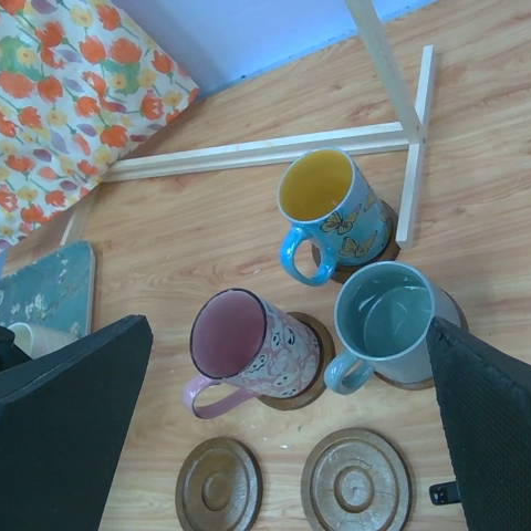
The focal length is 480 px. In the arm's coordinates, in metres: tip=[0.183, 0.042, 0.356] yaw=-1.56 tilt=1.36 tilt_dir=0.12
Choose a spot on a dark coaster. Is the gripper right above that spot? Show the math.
Dark coaster: pixel (304, 398)
Spot straight below the gripper: (472, 440)
Offset right in the picture ~ -0.164 m
Offset up in the picture ~ 0.050 m
Picture right, in the arm's axes = (cos(yaw), sin(yaw)) = (cos(-1.56), sin(-1.56)) = (0.011, -1.000)
Picture up, in the arm's axes = (-sin(yaw), cos(yaw)) = (1.000, 0.011)
Move = offset right * picture right + offset up * picture up = -0.164 * (0.011, -1.000) + 0.050 * (1.000, 0.011) = (0.048, 0.165) m
Goal = tip + move = (0.183, 0.042) + (0.048, 0.165) = (0.231, 0.207) m
Distance to move = sqrt(0.048**2 + 0.165**2) = 0.172 m
Lined up (within 0.02 m)? 0.172 >= 0.02, so no
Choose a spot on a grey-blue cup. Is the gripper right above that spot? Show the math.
Grey-blue cup: pixel (389, 301)
Spot straight below the gripper: (472, 440)
Offset right in the picture ~ -0.058 m
Offset up in the picture ~ 0.136 m
Picture right, in the arm's axes = (cos(yaw), sin(yaw)) = (cos(-1.56), sin(-1.56)) = (0.011, -1.000)
Picture up, in the arm's axes = (-sin(yaw), cos(yaw)) = (1.000, 0.011)
Move = offset right * picture right + offset up * picture up = -0.058 * (0.011, -1.000) + 0.136 * (1.000, 0.011) = (0.135, 0.059) m
Goal = tip + move = (0.183, 0.042) + (0.135, 0.059) = (0.318, 0.101) m
Distance to move = sqrt(0.135**2 + 0.059**2) = 0.147 m
Lined up (within 0.02 m)? 0.147 >= 0.02, so no
